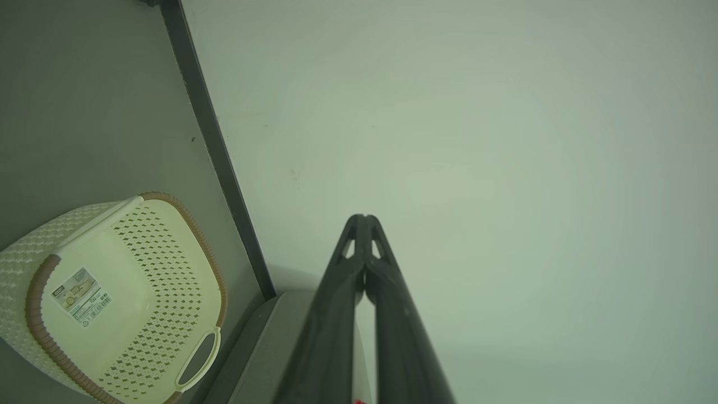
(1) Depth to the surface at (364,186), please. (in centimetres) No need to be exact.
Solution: 69
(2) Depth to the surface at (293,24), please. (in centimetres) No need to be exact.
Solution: 54
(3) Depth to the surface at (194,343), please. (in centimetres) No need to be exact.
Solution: 48
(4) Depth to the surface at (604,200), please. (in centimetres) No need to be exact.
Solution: 63
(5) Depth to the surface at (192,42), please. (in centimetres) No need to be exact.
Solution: 58
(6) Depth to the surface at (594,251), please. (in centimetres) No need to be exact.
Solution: 67
